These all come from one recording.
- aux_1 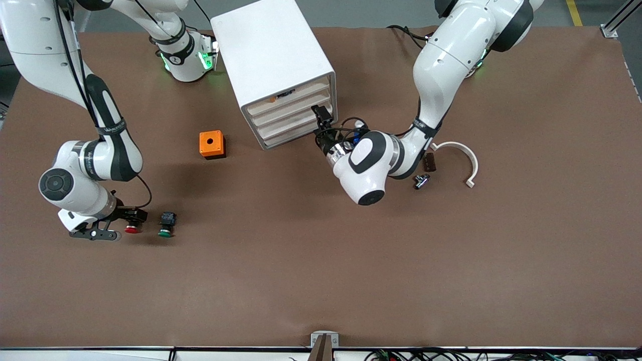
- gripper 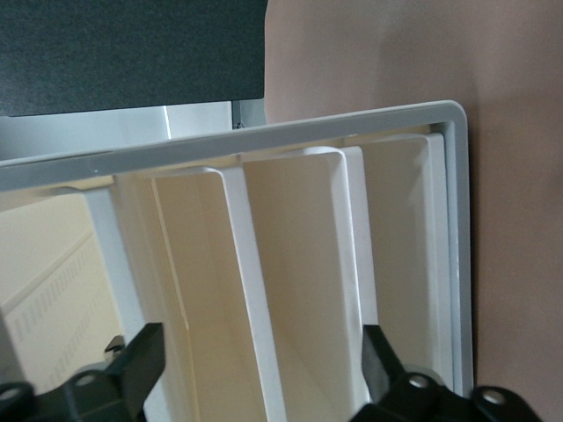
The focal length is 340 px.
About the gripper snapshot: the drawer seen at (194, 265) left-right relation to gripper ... Left
